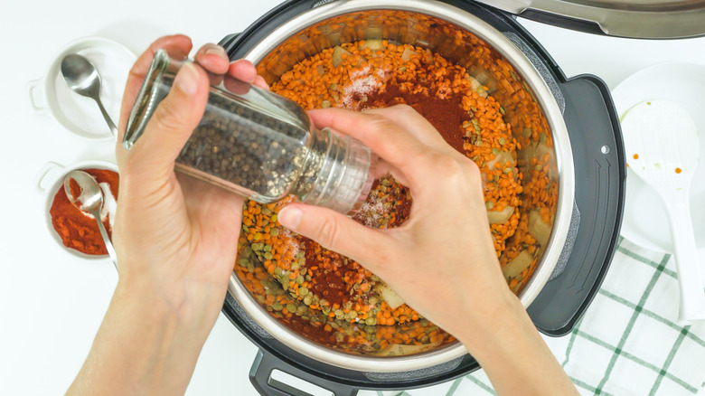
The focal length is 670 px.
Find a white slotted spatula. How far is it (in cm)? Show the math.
Location: (671, 180)
Edge pixels: (653, 100), (698, 319)
Size in pixels = √((698 − 653)² + (319 − 100)²) = 224 px
True size ≈ 18.0 cm
Distance from the camera = focal length × true size ÷ size in pixels = 670 × 18.0 ÷ 224 = 53.8 cm
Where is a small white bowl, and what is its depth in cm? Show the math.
Location: (76, 103)
Edge pixels: (55, 118), (124, 46)
Size in pixels = √((124 − 55)² + (118 − 46)²) = 100 px
True size ≈ 8.5 cm
Distance from the camera = focal length × true size ÷ size in pixels = 670 × 8.5 ÷ 100 = 57.0 cm
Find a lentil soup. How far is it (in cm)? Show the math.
Location: (465, 126)
Edge pixels: (292, 326), (501, 61)
Size in pixels = √((501 − 292)² + (326 − 61)²) = 337 px
True size ≈ 25.9 cm
Distance from the camera = focal length × true size ÷ size in pixels = 670 × 25.9 ÷ 337 = 51.5 cm
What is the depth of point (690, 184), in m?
0.55
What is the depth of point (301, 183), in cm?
41.6
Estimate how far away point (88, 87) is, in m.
0.55
